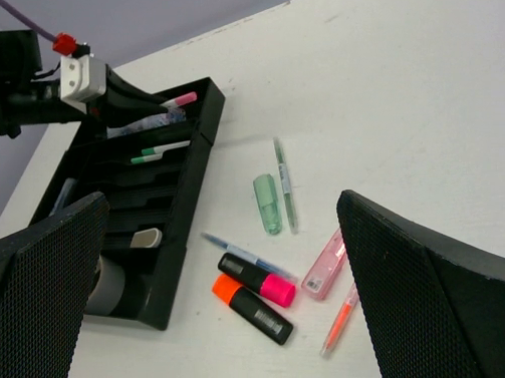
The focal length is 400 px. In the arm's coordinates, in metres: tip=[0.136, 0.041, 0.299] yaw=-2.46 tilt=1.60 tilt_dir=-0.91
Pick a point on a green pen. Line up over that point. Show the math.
Green pen: at (284, 182)
Going straight down, the gripper lands at: (402, 357)
Gap right in the image: about -0.086 m
Gap up in the image: about 0.214 m
Image right, in the arm's axes = (cos(yaw), sin(yaw)) = (cos(-2.46), sin(-2.46)) = (-0.777, -0.630)
Image up, in the arm's axes = (-sin(yaw), cos(yaw)) = (0.630, -0.777)
Move = gap right * image right + gap up * image up = -0.086 * (-0.777, -0.630) + 0.214 * (0.630, -0.777) = (0.202, -0.112) m
Target = tip + move = (0.136, 0.041) + (0.202, -0.112) = (0.338, -0.071) m
Distance to move = sqrt(0.202^2 + (-0.112)^2) = 0.231 m
Lined up before the move (within 0.02 m)? 0.231 >= 0.02, so no
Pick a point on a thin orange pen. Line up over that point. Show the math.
Thin orange pen: at (338, 323)
Going straight down, the gripper lands at: (402, 357)
Gap right in the image: about -0.048 m
Gap up in the image: about 0.035 m
Image right, in the arm's axes = (cos(yaw), sin(yaw)) = (cos(-2.46), sin(-2.46)) = (-0.777, -0.630)
Image up, in the arm's axes = (-sin(yaw), cos(yaw)) = (0.630, -0.777)
Move = gap right * image right + gap up * image up = -0.048 * (-0.777, -0.630) + 0.035 * (0.630, -0.777) = (0.059, 0.003) m
Target = tip + move = (0.136, 0.041) + (0.059, 0.003) = (0.195, 0.044) m
Distance to move = sqrt(0.059^2 + 0.003^2) = 0.059 m
Lined up before the move (within 0.02 m)? 0.059 >= 0.02, so no
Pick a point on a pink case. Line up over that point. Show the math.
Pink case: at (325, 263)
Going straight down, the gripper lands at: (402, 357)
Gap right in the image: about -0.050 m
Gap up in the image: about 0.095 m
Image right, in the arm's axes = (cos(yaw), sin(yaw)) = (cos(-2.46), sin(-2.46)) = (-0.777, -0.630)
Image up, in the arm's axes = (-sin(yaw), cos(yaw)) = (0.630, -0.777)
Move = gap right * image right + gap up * image up = -0.050 * (-0.777, -0.630) + 0.095 * (0.630, -0.777) = (0.099, -0.042) m
Target = tip + move = (0.136, 0.041) + (0.099, -0.042) = (0.235, -0.001) m
Distance to move = sqrt(0.099^2 + (-0.042)^2) = 0.108 m
Lined up before the move (within 0.02 m)? 0.108 >= 0.02, so no
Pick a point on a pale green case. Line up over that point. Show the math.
Pale green case: at (267, 203)
Going straight down, the gripper lands at: (402, 357)
Gap right in the image: about -0.110 m
Gap up in the image: about 0.190 m
Image right, in the arm's axes = (cos(yaw), sin(yaw)) = (cos(-2.46), sin(-2.46)) = (-0.777, -0.630)
Image up, in the arm's axes = (-sin(yaw), cos(yaw)) = (0.630, -0.777)
Move = gap right * image right + gap up * image up = -0.110 * (-0.777, -0.630) + 0.190 * (0.630, -0.777) = (0.205, -0.078) m
Target = tip + move = (0.136, 0.041) + (0.205, -0.078) = (0.341, -0.037) m
Distance to move = sqrt(0.205^2 + (-0.078)^2) = 0.219 m
Lined up before the move (within 0.02 m)? 0.219 >= 0.02, so no
